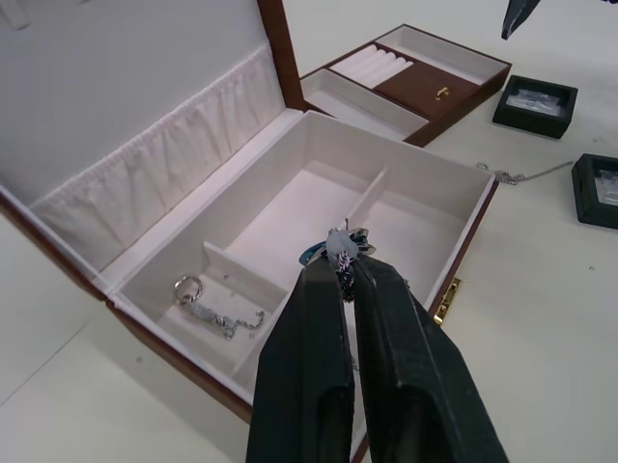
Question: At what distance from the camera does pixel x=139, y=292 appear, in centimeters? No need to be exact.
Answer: 24 centimeters

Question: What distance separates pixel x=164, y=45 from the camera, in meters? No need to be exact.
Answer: 0.23 meters

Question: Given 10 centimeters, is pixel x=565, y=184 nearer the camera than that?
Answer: No

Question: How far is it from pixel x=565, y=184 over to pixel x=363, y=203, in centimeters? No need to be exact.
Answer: 19 centimeters

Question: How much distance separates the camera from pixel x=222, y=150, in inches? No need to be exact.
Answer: 11 inches

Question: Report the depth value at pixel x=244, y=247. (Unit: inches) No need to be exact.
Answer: 12 inches

